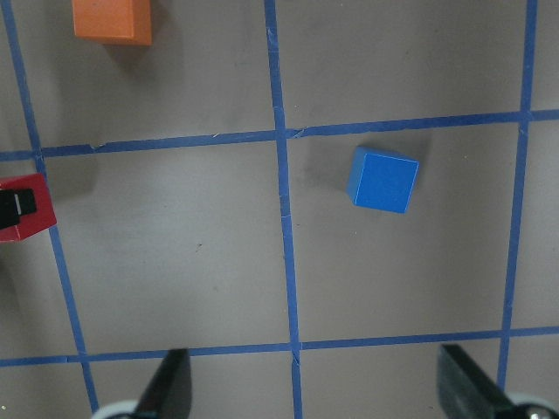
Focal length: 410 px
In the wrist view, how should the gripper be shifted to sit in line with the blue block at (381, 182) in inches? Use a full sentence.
Move 3.0 inches to the right and 2.3 inches up to align with the blue block at (381, 182).
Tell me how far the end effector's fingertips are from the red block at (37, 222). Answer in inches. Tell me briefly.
That's about 12.1 inches.
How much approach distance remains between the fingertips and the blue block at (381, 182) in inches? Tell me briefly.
8.2 inches or so.
